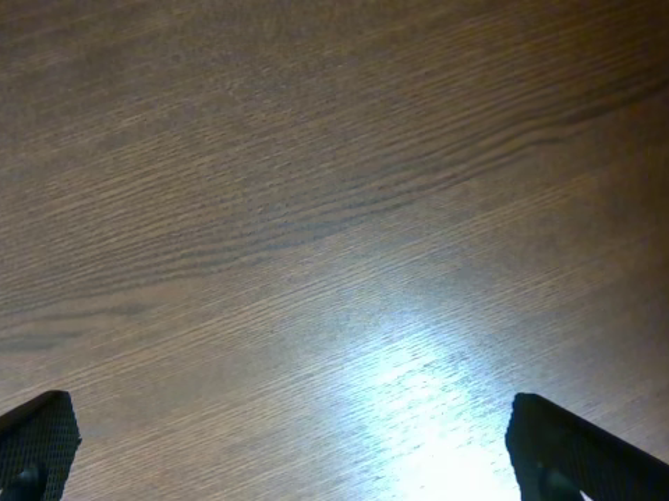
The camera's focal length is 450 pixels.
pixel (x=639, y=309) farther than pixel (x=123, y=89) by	10 cm
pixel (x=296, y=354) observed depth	27 cm
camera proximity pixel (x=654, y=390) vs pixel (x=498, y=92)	Pixel (x=498, y=92)
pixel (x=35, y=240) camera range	22 cm
